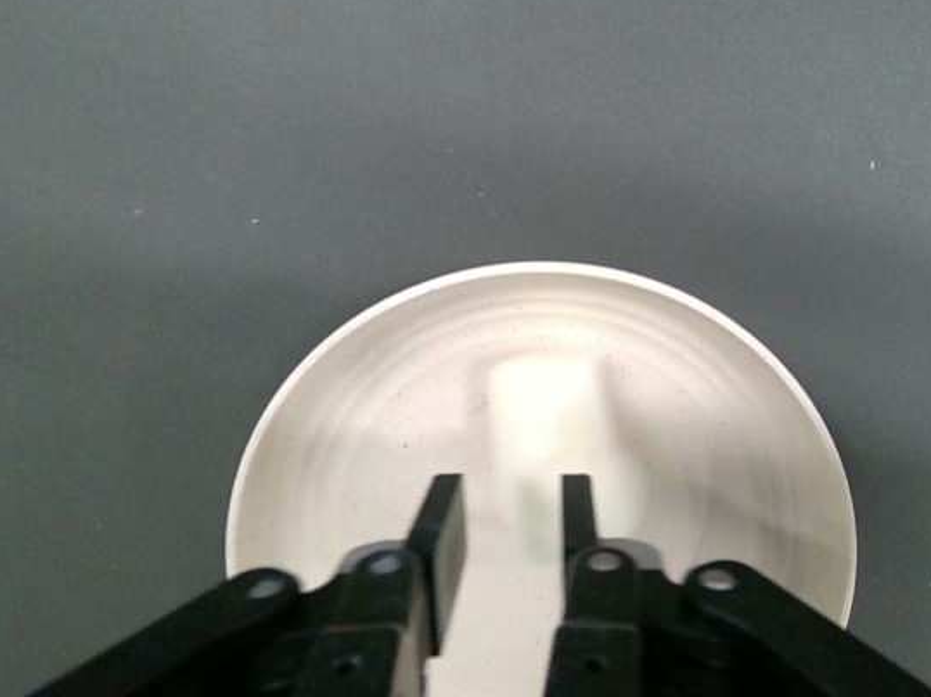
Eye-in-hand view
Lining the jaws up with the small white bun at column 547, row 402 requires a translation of 0.8 centimetres to the right and 2.0 centimetres up.
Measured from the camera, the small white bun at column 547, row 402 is 22.2 centimetres away.
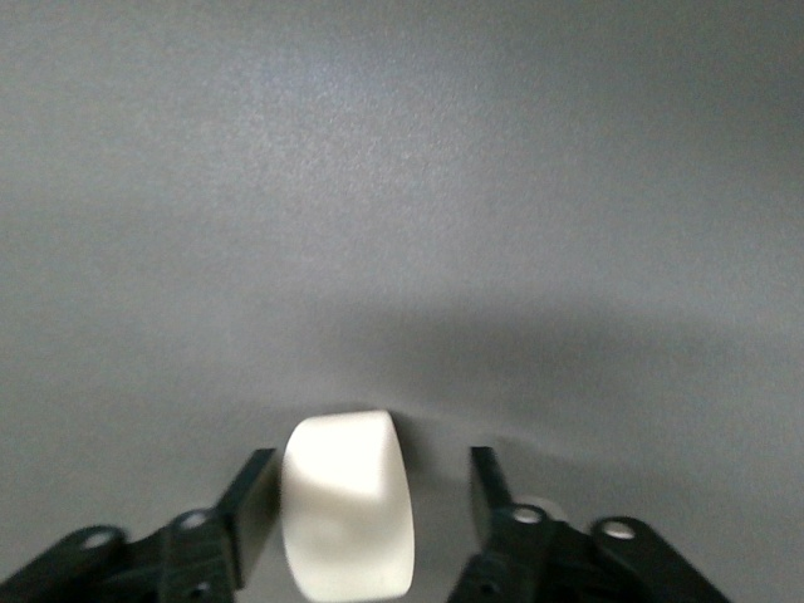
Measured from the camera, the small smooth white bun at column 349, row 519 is 14.3 centimetres away.
